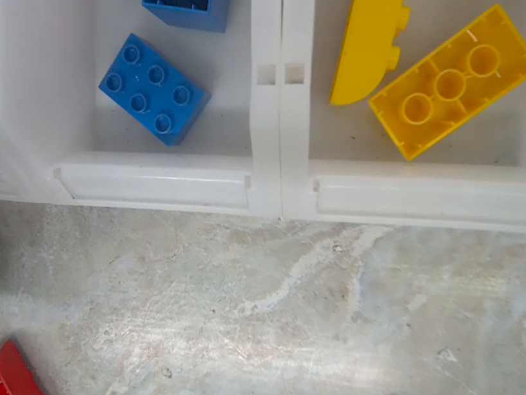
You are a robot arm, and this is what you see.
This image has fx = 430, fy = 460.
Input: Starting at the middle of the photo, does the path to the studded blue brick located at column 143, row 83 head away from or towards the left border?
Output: towards
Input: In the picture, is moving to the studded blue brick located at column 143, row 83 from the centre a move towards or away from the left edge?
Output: towards
